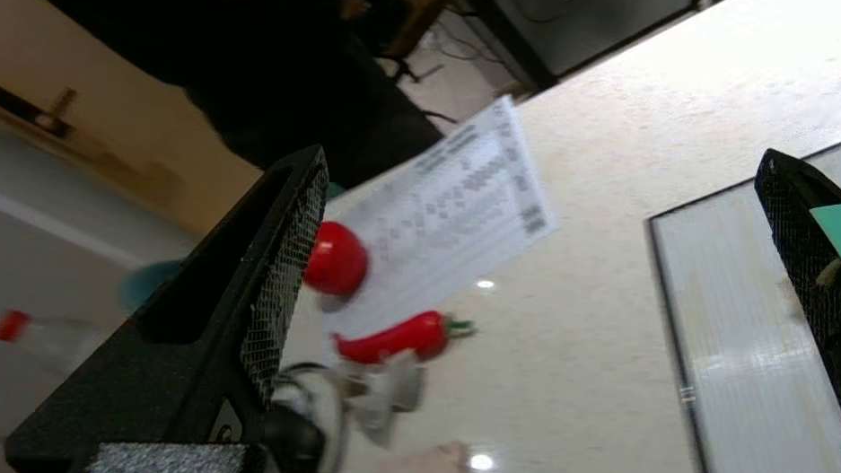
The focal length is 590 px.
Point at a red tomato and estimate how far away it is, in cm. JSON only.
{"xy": [337, 264], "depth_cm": 59.8}
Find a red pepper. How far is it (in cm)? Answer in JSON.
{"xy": [424, 334], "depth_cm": 49.6}
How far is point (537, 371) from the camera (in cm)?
43.6
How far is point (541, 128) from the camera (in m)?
0.58
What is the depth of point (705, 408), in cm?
20.2
